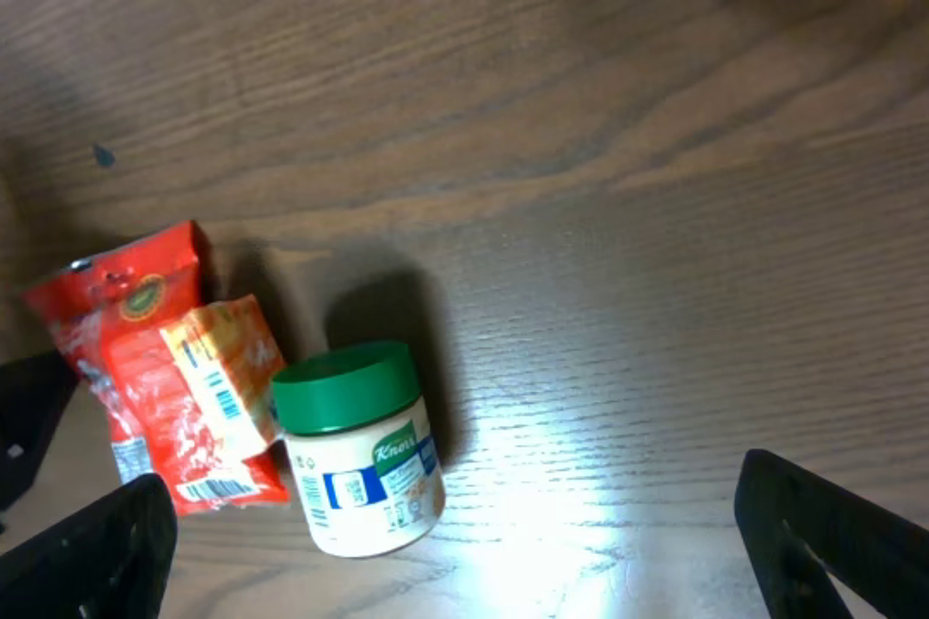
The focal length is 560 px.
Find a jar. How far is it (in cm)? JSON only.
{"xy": [348, 396], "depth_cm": 23.1}
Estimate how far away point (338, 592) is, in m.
0.329
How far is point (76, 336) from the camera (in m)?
0.314
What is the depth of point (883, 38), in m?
0.207
